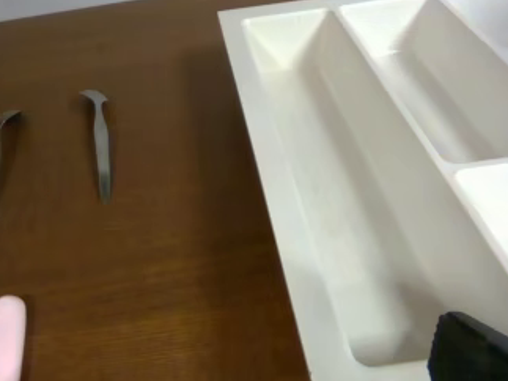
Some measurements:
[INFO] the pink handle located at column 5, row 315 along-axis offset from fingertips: 13.8 cm.
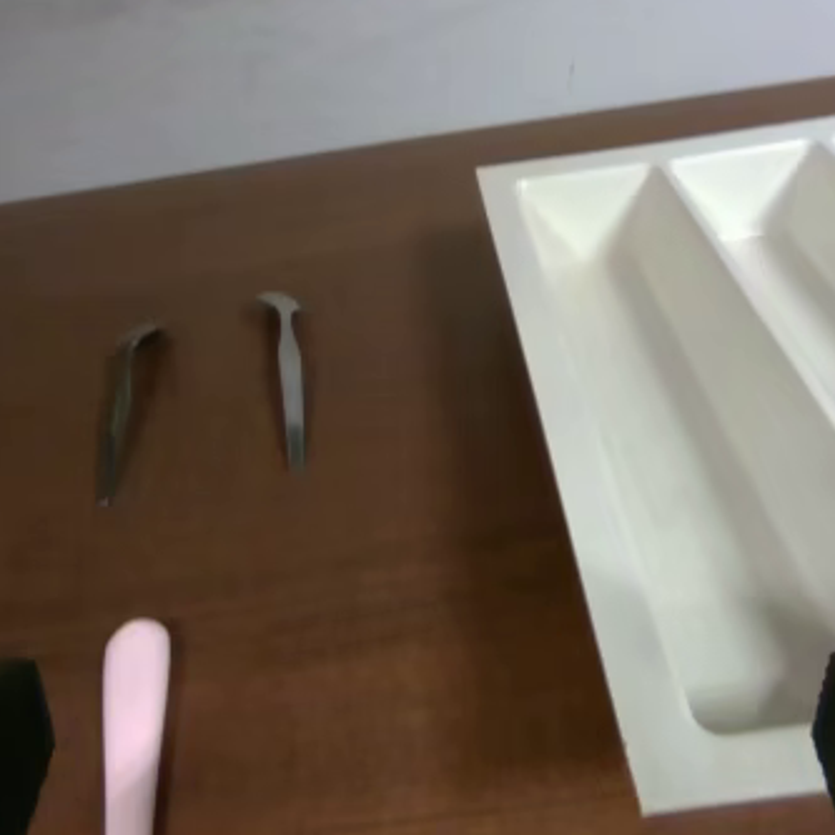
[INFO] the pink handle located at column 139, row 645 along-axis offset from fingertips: 14.1 cm.
